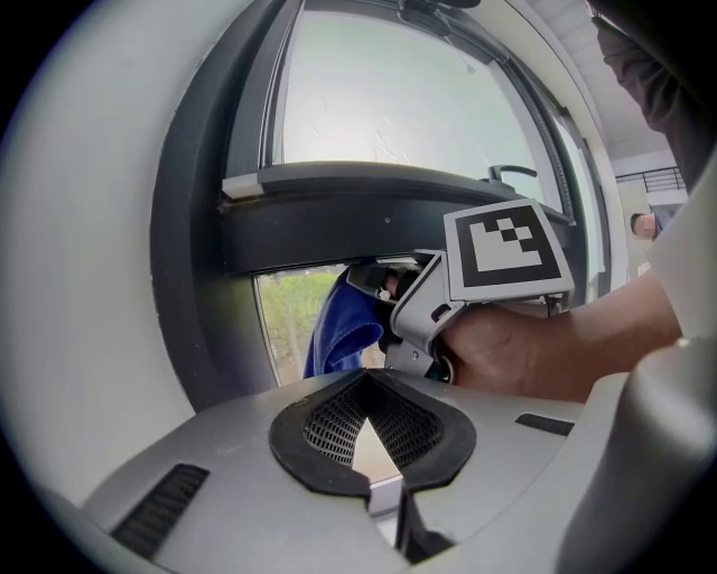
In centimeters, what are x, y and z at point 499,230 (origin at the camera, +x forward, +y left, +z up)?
(8.0, -7.8, 3.2)

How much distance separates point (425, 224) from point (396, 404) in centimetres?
17.3

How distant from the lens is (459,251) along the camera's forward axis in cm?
9.0

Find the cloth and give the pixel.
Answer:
(342,332)

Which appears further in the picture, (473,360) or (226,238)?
(226,238)

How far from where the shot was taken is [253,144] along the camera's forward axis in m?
0.111

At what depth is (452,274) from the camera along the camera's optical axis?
88 millimetres

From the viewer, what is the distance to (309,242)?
0.151 metres

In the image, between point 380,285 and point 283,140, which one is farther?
point 283,140

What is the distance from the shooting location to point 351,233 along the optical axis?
0.159 m

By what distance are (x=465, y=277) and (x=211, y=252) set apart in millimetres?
180

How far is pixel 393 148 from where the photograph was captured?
0.225m

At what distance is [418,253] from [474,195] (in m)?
0.166

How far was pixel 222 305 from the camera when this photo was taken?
121 mm

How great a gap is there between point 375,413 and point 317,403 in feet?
0.167

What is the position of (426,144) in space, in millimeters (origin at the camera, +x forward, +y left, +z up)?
(237, -110, 250)

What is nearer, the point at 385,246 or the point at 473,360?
the point at 473,360

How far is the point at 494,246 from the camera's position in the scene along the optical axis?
7.9cm
